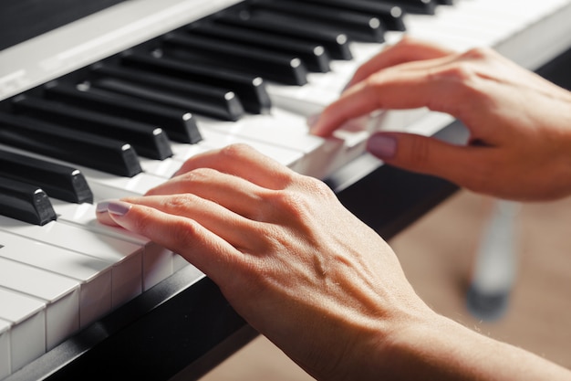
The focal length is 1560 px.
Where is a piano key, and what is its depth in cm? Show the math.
Location: (98, 124)
Edge pixels: (14, 100), (169, 146)
Size in the image = sqrt((169 - 14)**2 + (146 - 100)**2) = 162 px
True size ~ 8.0 cm
Distance = focal length * true size / size in the image = 1560 * 8.0 / 162 = 77.0 cm
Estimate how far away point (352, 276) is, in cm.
66.8
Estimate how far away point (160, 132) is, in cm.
75.9
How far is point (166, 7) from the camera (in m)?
0.89
